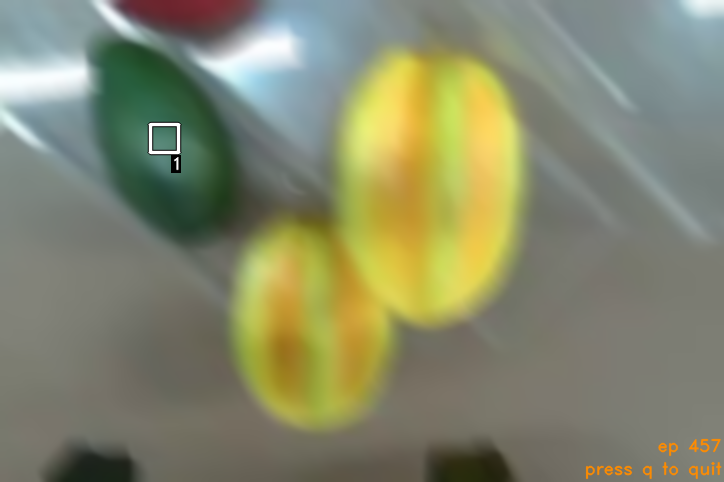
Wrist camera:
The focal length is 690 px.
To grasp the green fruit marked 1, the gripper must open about 5.4 cm.
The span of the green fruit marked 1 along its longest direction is 9.6 cm.
